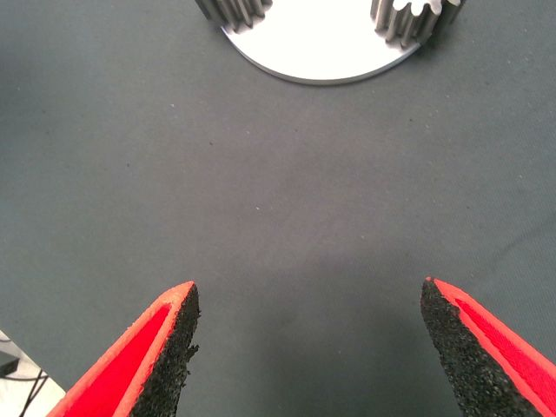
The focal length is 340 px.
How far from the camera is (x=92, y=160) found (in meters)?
0.197

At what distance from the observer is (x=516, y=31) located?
0.161 meters

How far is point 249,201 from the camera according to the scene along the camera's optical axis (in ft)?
0.591

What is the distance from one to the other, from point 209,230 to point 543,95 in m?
0.179

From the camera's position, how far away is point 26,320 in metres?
0.200

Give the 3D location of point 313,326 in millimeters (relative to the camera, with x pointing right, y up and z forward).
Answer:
(17, -57, 173)

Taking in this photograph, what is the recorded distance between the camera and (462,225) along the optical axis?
163 millimetres

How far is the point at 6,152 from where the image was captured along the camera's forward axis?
20.8 cm

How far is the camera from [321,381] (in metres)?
0.171

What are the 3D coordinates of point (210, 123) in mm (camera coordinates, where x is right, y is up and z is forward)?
(-39, 50, 185)

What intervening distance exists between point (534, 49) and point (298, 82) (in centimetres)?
11.5

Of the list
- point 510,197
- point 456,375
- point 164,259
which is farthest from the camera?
point 164,259

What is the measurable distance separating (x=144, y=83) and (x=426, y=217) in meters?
0.172

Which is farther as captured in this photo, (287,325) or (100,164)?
(100,164)

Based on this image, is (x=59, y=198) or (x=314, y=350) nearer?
(x=314, y=350)

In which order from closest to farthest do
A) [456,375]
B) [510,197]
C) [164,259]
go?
[456,375], [510,197], [164,259]

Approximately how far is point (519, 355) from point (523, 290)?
4.46 inches

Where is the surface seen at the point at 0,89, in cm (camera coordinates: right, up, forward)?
(-17.8, 8.0, 21.1)

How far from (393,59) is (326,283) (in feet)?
0.388

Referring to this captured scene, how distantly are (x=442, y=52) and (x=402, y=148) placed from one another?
52 mm

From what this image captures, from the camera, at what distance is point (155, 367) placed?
0.218 feet

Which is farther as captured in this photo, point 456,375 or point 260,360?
point 260,360

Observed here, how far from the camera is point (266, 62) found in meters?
0.177
